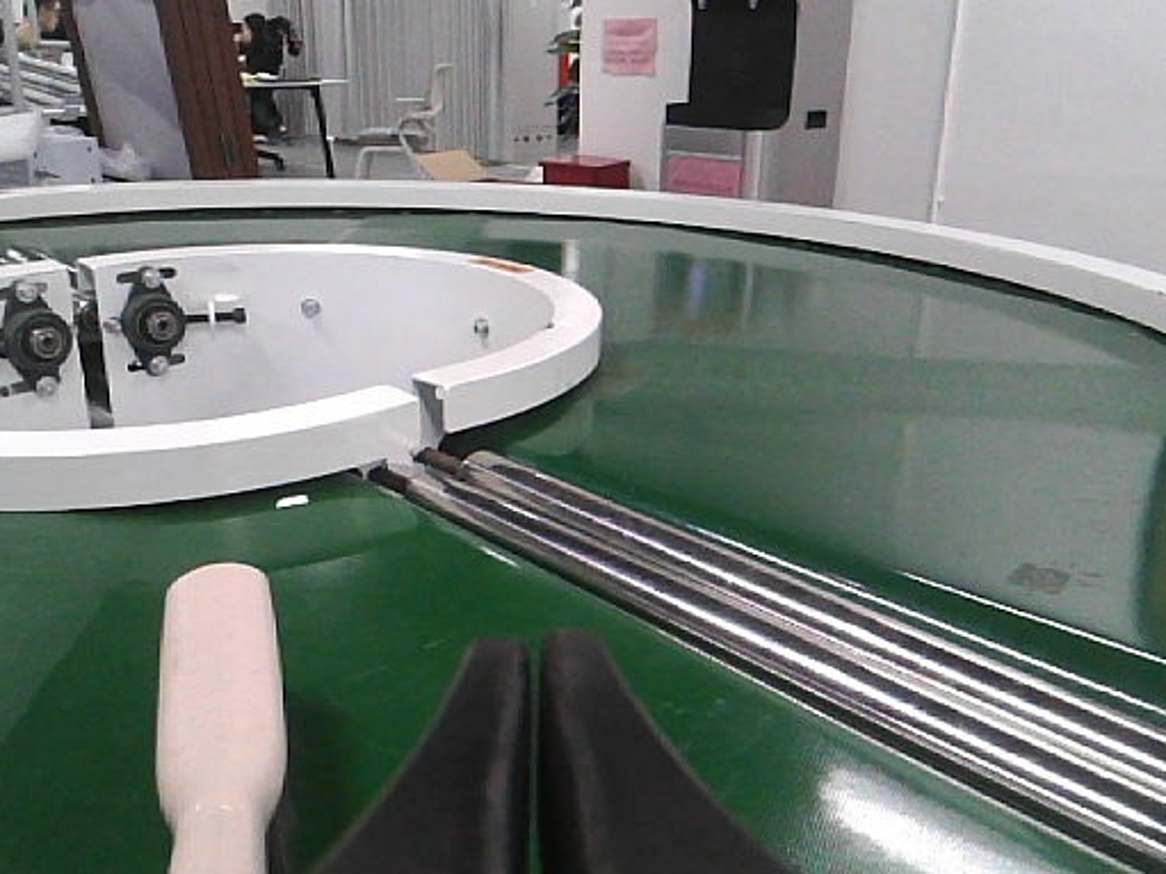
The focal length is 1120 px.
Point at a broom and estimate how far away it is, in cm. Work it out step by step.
Pixel: (217, 699)
Endpoints: (155, 781), (281, 786)
Size in pixels = sqrt((281 - 155)**2 + (786 - 781)**2) = 126 px
Physical size ~ 3.7 cm
Depth = focal length * physical size / size in pixels = 1120 * 3.7 / 126 = 32.9 cm
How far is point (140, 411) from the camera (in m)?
1.133
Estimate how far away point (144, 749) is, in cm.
42.3
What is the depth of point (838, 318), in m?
1.068
